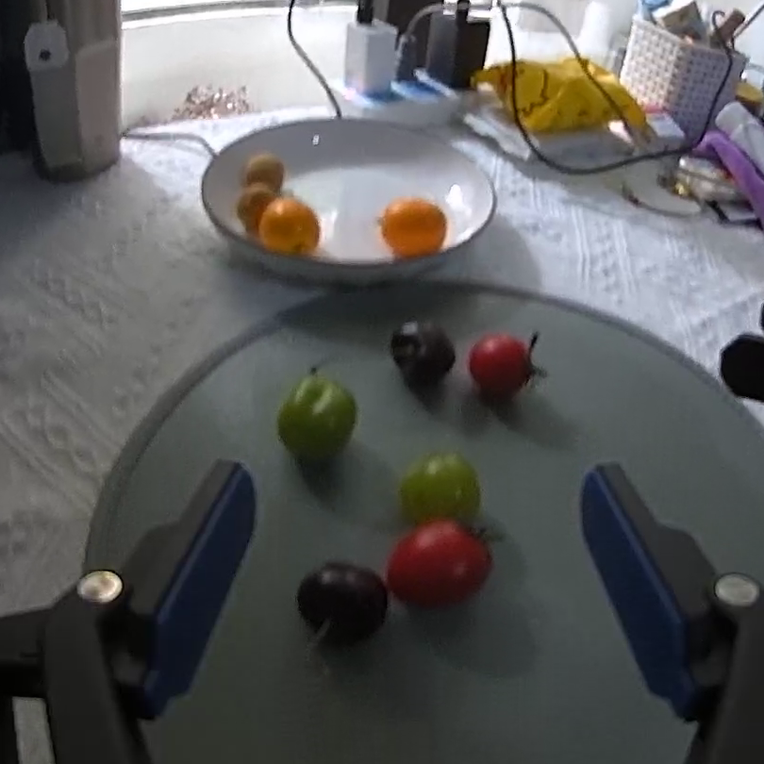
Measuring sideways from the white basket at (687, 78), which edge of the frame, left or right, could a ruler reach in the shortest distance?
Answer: Right
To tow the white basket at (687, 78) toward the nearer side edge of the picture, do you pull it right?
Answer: Yes
